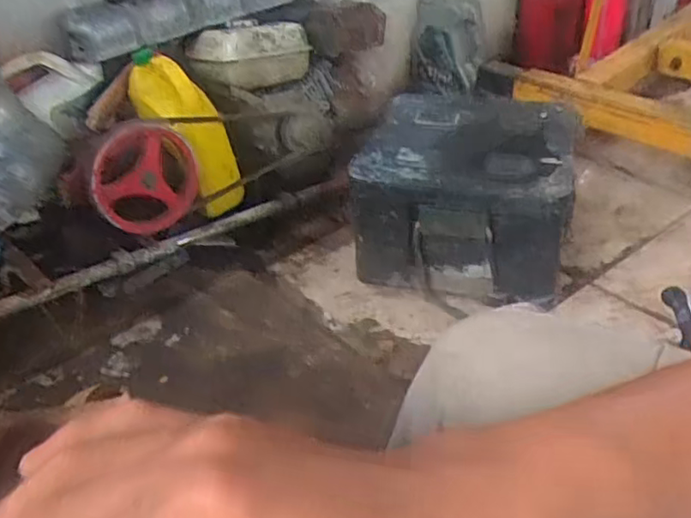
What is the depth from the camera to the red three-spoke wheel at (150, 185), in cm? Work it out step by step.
Edges: (142, 120), (142, 236)
Actual span across the line of sight ~ 19.4 cm
Apparent span = 236 - 120 = 116 px
Focal length ~ 650 px
Depth = focal length * actual span / apparent span = 650 * 19.4 / 116 = 108.7 cm
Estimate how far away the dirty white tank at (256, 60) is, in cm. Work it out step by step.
Edges: (188, 63), (312, 49)
Actual span across the line of sight ~ 23.5 cm
Apparent span = sqrt((312 - 188)**2 + (63 - 49)**2) = 125 px
Depth = focal length * actual span / apparent span = 650 * 23.5 / 125 = 122.2 cm
